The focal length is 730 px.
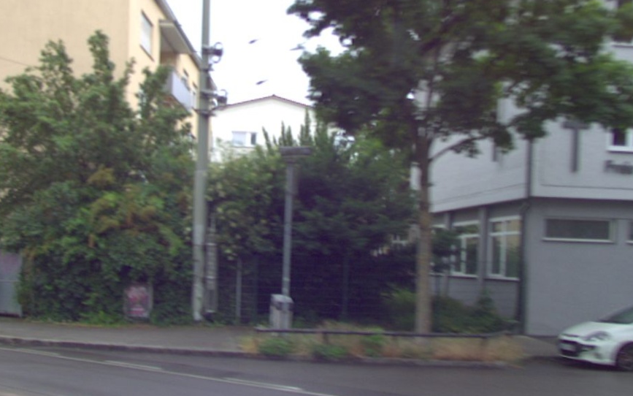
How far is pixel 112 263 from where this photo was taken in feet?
61.0

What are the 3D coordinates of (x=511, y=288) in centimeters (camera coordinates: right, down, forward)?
(551, 254, 2155)

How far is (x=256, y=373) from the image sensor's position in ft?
40.0

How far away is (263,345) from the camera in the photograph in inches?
577

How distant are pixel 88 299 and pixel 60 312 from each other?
0.83m

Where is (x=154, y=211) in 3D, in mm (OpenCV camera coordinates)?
(-4231, 327, 18636)

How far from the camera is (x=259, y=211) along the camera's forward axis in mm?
19630

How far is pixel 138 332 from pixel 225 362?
176 inches

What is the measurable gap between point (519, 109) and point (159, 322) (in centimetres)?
1023

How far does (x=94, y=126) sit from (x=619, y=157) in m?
14.5

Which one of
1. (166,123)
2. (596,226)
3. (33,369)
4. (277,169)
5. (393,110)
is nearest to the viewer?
(33,369)

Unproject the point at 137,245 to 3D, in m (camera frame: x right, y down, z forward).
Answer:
(-4.69, 1.20, 18.62)

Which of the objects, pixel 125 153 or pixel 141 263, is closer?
pixel 141 263

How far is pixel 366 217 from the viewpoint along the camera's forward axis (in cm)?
2018

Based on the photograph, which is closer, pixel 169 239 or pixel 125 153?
pixel 169 239

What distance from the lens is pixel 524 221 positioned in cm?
2070

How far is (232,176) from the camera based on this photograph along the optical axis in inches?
765

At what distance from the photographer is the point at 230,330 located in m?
18.3

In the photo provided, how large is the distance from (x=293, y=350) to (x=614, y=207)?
10.8 metres

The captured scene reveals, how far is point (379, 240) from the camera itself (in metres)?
20.0

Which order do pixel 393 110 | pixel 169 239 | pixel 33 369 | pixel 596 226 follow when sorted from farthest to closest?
pixel 596 226
pixel 169 239
pixel 393 110
pixel 33 369

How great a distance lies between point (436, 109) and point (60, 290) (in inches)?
432

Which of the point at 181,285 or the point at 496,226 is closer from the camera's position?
the point at 181,285
